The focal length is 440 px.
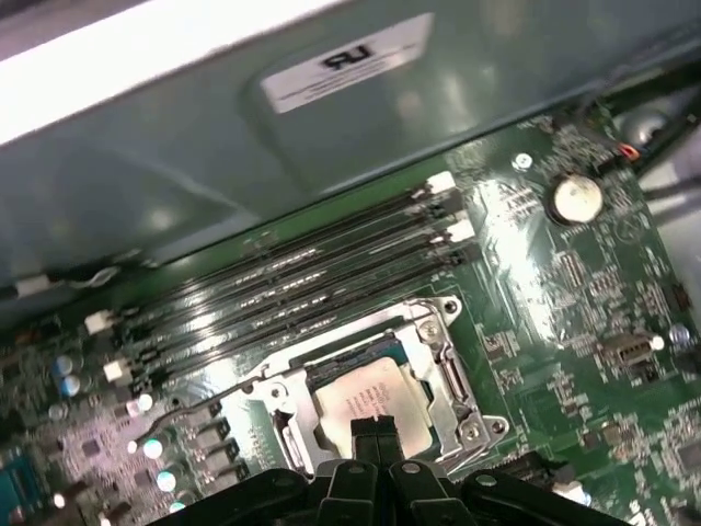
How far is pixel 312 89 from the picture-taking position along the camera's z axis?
81 mm

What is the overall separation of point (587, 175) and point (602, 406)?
0.100m

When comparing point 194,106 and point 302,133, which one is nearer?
point 194,106

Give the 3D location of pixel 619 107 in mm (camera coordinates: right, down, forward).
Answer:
(128, -75, 202)

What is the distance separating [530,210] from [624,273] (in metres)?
0.049

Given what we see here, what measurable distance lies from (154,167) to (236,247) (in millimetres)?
97

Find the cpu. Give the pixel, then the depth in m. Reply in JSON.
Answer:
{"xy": [367, 398], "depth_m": 0.179}

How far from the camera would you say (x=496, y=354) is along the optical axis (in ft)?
0.612

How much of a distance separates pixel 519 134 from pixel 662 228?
8.4cm

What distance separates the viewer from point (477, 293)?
18.7 cm

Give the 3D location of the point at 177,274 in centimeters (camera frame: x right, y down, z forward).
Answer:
(-7.3, 0.3, 18.6)

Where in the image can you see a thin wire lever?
(209, 398)

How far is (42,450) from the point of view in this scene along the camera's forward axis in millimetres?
189

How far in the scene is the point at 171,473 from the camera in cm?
18.0

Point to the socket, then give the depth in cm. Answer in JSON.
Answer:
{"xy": [438, 374], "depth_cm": 18.1}

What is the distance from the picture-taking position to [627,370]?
187mm

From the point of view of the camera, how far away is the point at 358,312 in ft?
0.615

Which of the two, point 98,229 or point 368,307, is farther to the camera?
point 368,307

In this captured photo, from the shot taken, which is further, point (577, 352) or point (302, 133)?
point (577, 352)

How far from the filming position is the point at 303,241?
185 mm
